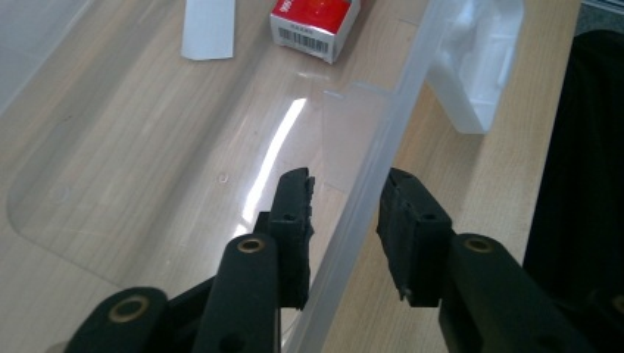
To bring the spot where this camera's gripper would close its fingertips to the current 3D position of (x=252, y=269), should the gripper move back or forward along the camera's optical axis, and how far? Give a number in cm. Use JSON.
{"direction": "back", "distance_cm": 5.0}

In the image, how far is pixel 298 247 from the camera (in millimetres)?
76

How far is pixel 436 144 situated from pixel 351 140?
49 millimetres

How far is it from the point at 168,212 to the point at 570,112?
27.1 centimetres

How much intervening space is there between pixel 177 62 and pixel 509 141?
20.6 cm

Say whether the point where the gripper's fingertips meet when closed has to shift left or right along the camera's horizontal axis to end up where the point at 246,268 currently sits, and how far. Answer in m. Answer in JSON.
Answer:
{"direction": "left", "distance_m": 0.023}

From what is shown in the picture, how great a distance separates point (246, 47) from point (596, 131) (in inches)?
9.47

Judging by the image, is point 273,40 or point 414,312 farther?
point 273,40

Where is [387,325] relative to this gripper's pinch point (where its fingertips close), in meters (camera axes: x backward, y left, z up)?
(-0.040, -0.027, -0.064)

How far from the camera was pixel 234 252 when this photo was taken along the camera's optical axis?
6.8 centimetres

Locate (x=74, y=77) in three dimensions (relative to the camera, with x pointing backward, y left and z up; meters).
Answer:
(-0.200, 0.150, 0.063)

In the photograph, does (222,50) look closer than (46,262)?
No

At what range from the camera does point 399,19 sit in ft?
0.686

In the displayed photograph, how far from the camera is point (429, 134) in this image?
184mm

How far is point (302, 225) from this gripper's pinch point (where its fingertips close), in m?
0.039

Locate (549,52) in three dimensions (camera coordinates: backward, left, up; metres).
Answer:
(-0.200, -0.150, 0.079)

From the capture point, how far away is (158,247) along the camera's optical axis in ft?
0.547

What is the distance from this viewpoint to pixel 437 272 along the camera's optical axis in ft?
0.246

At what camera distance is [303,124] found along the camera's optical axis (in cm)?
18.7

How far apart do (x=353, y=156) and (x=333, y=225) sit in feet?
0.131

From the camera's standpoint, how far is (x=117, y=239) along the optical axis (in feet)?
0.552

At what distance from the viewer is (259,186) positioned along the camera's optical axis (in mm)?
176

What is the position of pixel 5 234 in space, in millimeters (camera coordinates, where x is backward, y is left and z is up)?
(-170, 164, -31)

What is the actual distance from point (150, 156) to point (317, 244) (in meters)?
0.107

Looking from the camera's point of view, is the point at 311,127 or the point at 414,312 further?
the point at 311,127
